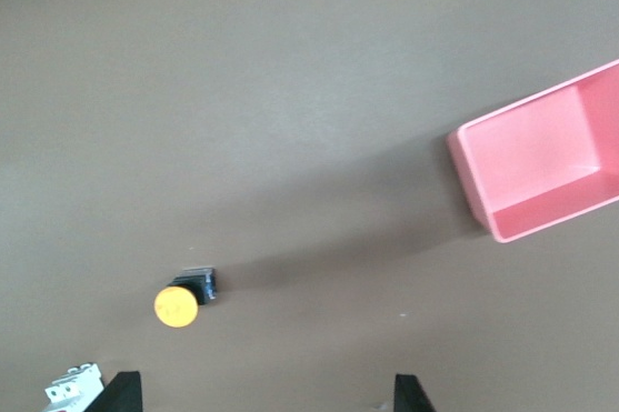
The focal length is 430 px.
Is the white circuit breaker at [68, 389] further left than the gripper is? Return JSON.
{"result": true}
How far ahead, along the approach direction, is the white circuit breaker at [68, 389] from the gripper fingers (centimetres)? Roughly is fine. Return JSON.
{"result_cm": 28}
